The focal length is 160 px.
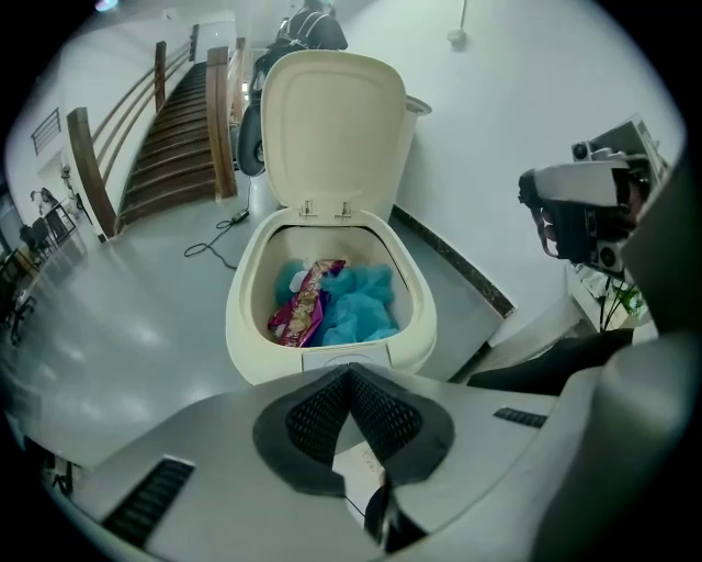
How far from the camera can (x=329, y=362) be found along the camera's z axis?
0.115 metres

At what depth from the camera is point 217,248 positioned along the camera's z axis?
2.589 ft

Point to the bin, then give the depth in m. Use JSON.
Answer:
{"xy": [247, 329], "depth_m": 0.118}

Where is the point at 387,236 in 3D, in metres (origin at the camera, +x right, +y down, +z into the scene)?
(0.056, -0.070, 0.253)

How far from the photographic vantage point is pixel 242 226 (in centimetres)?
95.5

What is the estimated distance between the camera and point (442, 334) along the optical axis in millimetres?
626

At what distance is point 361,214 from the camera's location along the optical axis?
29.0 centimetres

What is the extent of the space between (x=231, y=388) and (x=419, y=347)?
0.552 meters

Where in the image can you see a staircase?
(165,142)

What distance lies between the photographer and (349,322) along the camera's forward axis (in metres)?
0.218

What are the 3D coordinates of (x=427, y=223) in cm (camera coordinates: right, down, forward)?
(52.4, -40.0, 106.3)

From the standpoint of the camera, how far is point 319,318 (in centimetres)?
25.0

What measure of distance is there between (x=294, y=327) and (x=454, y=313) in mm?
741

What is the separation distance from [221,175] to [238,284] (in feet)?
5.455

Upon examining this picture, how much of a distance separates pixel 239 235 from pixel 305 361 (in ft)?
3.511

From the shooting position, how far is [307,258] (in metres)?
0.348

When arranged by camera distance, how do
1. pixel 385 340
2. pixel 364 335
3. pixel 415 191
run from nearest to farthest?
pixel 385 340
pixel 364 335
pixel 415 191

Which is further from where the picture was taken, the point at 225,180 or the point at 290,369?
the point at 225,180

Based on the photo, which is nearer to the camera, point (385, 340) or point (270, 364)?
point (270, 364)
